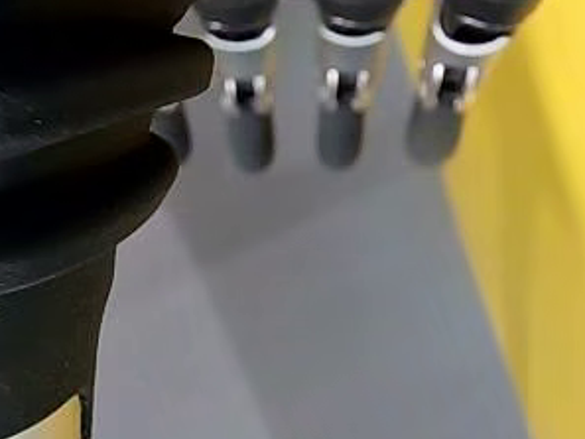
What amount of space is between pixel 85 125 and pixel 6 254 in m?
0.015

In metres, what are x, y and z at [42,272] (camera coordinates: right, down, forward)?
(-0.025, 0.005, 0.058)

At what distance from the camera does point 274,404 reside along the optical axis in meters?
0.619

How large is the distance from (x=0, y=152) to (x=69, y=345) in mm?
30

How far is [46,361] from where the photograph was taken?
0.069 m

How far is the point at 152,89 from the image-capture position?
60 millimetres

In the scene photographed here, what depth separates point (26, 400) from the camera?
70 mm

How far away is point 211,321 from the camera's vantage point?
0.589m

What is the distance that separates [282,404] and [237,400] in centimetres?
4.7

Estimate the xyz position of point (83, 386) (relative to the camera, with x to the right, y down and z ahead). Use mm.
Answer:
(-28, 22, 78)

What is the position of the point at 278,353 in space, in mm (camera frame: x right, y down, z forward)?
(-15, 136, 604)

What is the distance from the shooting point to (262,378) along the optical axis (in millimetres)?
610

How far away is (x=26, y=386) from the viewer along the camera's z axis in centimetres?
6.9

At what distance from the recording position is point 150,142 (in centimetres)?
7.1

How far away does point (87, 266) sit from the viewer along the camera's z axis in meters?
0.067
